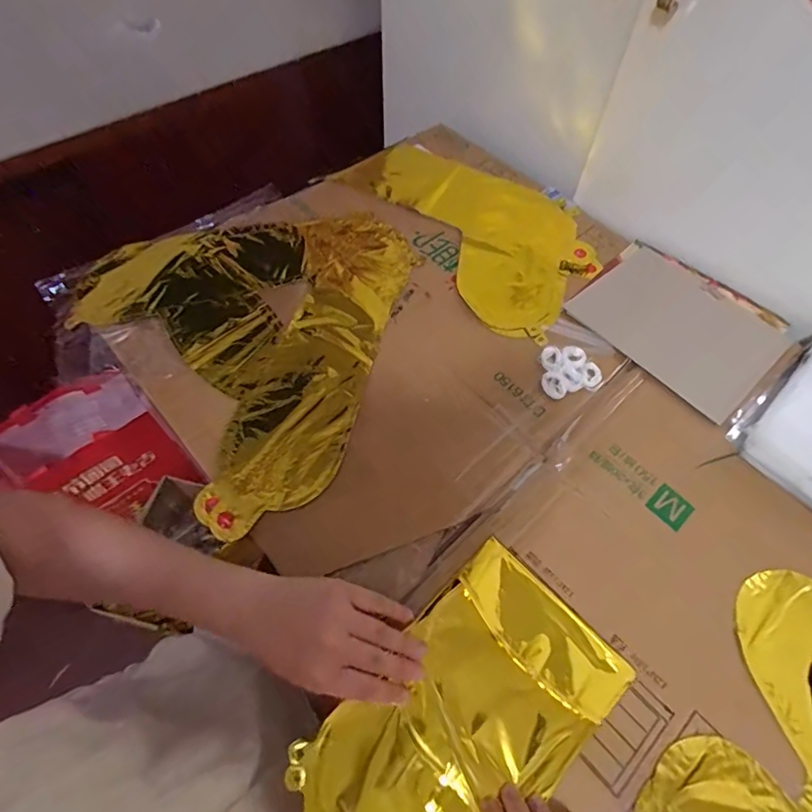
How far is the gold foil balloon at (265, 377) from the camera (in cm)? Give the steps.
Endpoints: (67, 319), (388, 319)
Physical span ≈ 35.1 cm
Span in the image = 388 - 67 = 321 px
Focal length ≈ 490 px
Distance = focal length * physical span / span in the image = 490 * 35.1 / 321 = 53.6 cm
